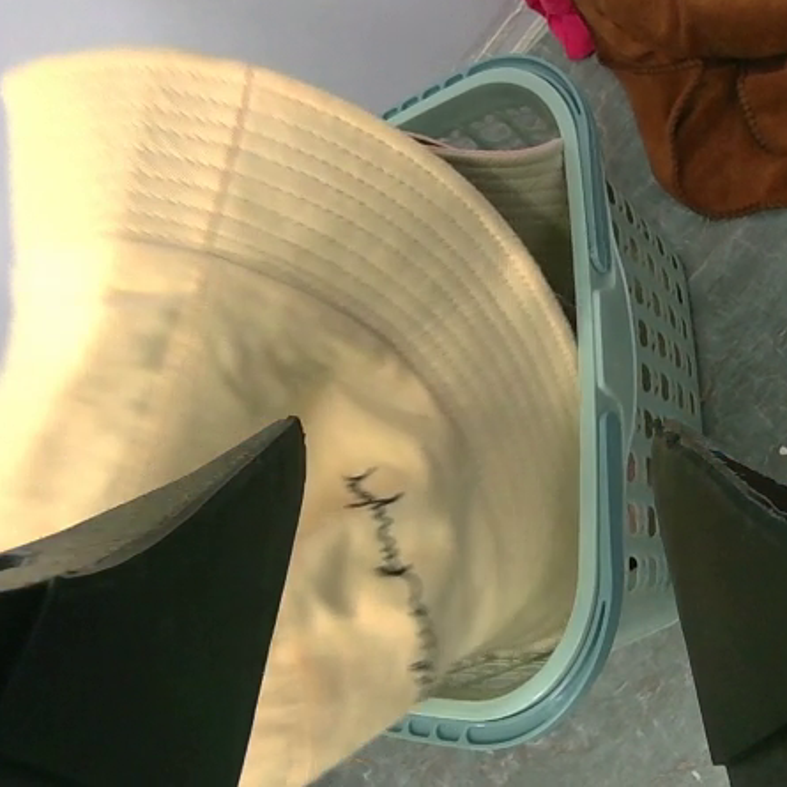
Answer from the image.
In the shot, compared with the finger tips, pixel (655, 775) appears lower.
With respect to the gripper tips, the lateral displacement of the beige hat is 7.9 cm to the left.
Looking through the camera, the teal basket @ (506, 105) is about 33.1 cm away.
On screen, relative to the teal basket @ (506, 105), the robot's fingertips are lower.
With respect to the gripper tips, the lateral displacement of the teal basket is 1.3 cm to the right.
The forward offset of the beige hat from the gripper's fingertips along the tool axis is 8.4 cm.
